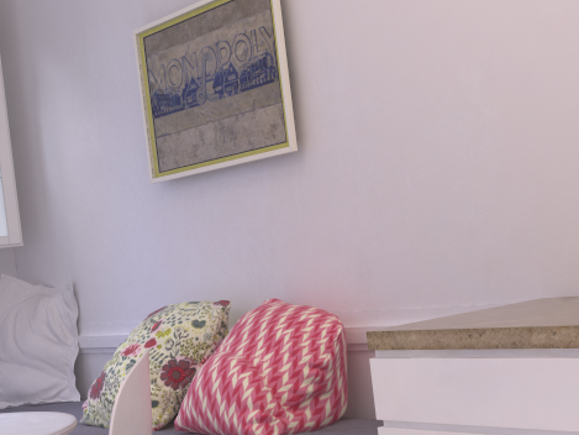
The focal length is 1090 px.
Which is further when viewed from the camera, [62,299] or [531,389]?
[62,299]

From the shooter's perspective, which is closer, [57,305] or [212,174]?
[212,174]

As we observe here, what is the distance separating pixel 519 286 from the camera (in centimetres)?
311

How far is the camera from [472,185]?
10.6ft

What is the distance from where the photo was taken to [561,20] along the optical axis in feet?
9.59

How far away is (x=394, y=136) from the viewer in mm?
3488

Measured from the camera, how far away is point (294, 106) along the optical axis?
3.89 m

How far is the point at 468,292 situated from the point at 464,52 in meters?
0.72

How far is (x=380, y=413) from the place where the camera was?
2573 millimetres

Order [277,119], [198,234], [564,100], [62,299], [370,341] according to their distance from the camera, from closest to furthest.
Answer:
1. [370,341]
2. [564,100]
3. [277,119]
4. [198,234]
5. [62,299]

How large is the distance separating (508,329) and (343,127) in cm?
157

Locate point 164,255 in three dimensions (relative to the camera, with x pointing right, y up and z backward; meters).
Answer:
(-0.51, -0.16, -4.67)

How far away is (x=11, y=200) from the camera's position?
544 cm

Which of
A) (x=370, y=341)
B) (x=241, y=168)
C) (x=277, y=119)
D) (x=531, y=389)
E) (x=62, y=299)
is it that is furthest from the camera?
(x=62, y=299)

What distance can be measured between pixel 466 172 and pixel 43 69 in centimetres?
280

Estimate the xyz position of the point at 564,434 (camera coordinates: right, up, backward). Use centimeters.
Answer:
(55, -44, -216)

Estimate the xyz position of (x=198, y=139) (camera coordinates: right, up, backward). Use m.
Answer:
(-0.34, 0.30, -4.28)

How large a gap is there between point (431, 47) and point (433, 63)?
2.0 inches

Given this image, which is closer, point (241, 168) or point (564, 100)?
point (564, 100)

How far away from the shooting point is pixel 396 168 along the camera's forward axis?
11.4ft

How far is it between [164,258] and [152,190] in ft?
0.96

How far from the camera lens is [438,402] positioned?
7.91ft

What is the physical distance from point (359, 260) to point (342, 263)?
94mm
